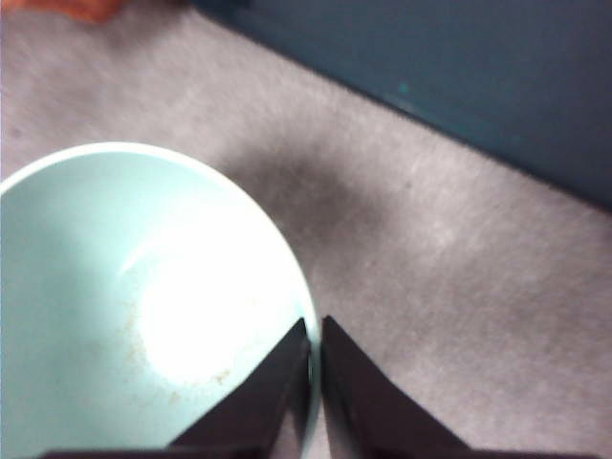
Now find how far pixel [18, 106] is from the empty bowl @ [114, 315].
approx. 13.3 cm
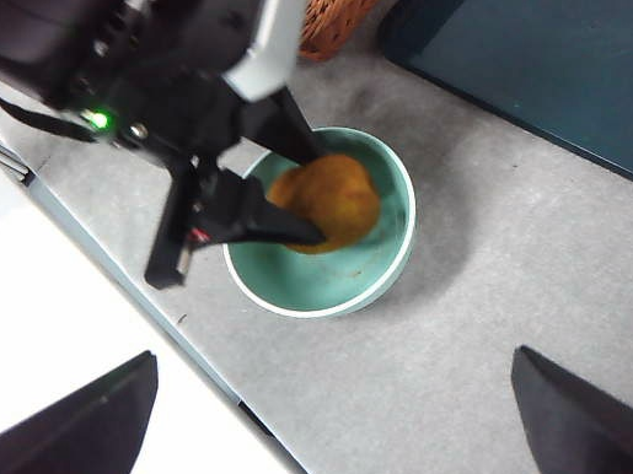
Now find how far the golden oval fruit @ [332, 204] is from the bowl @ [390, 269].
approx. 4.7 cm
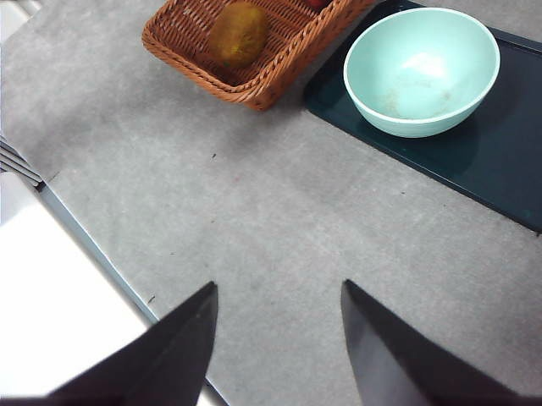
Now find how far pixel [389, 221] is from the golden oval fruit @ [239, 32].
approx. 24.8 cm
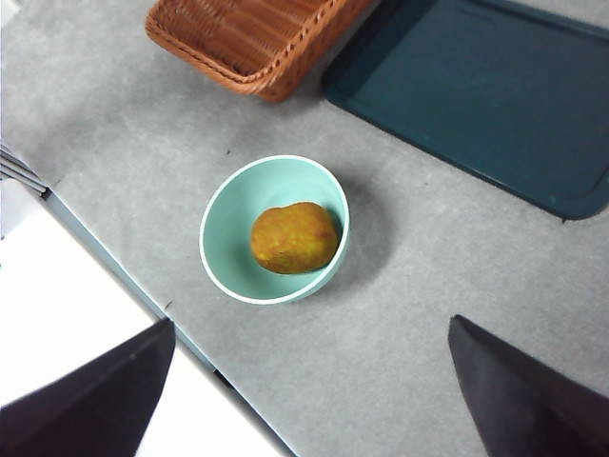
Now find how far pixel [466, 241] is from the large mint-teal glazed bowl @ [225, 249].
approx. 19.1 cm
